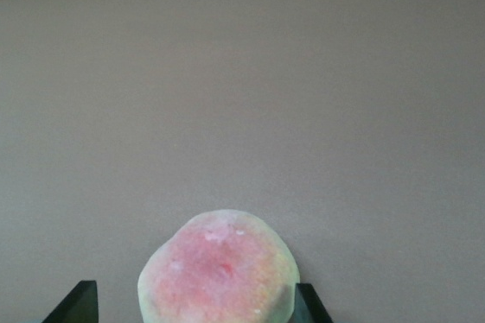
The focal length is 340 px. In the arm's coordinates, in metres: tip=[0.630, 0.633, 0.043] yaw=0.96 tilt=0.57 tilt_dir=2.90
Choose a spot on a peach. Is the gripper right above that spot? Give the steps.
Peach: pixel (217, 284)
Where the gripper would land: (198, 290)
Gap right in the image ≈ 0.015 m
Gap up in the image ≈ 0.001 m
Image right, in the arm's axes = (cos(yaw), sin(yaw)) = (cos(0.96), sin(0.96)) = (0.574, 0.819)
Image up, in the arm's axes = (-sin(yaw), cos(yaw)) = (-0.819, 0.574)
Move = gap right × image right + gap up × image up = 0.015 × (0.574, 0.819) + 0.001 × (-0.819, 0.574) = (0.008, 0.013) m
Target = tip + move = (0.630, 0.633) + (0.008, 0.013) = (0.638, 0.646) m
Distance to move = √(0.008² + 0.013²) = 0.015 m
Lined up (within 0.02 m)? 0.015 < 0.02, so yes
